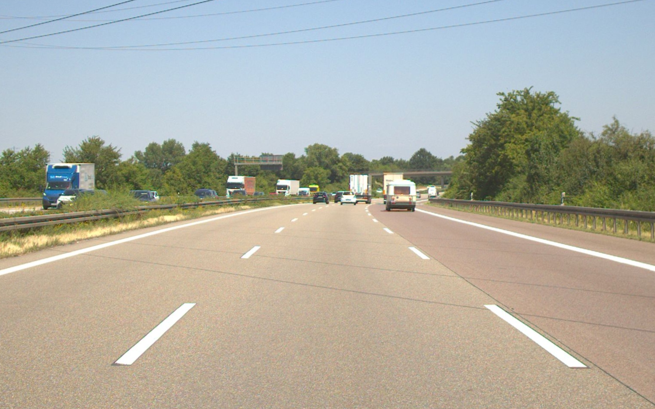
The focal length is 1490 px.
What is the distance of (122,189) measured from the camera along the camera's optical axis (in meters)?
55.3

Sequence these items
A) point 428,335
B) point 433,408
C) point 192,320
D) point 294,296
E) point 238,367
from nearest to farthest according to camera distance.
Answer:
1. point 433,408
2. point 238,367
3. point 428,335
4. point 192,320
5. point 294,296

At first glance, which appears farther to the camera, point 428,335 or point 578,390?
point 428,335

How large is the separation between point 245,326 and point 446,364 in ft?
13.0

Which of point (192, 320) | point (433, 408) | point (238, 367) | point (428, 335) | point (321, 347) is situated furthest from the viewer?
point (192, 320)

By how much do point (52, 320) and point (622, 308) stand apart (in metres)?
6.98

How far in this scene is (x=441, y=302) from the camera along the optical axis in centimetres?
1949

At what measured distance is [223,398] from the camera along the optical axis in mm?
10627

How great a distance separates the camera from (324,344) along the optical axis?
1435cm

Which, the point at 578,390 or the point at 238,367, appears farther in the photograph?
the point at 238,367

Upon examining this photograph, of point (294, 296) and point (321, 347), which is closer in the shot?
point (321, 347)

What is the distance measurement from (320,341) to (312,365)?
1944 millimetres

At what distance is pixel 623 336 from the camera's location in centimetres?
1493

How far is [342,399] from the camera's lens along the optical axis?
419 inches

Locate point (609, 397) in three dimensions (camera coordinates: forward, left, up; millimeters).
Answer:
(10669, -2024, -1382)

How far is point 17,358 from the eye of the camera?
12988mm

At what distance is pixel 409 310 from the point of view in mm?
18107

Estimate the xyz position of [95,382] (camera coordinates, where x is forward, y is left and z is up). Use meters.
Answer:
(11.43, 1.78, -1.36)

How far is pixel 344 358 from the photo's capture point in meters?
13.1

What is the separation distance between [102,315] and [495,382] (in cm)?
691

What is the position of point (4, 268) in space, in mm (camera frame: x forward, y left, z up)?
(26865, 5844, -1145)

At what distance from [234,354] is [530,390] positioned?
10.9 ft

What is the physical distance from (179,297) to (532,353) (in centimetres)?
734
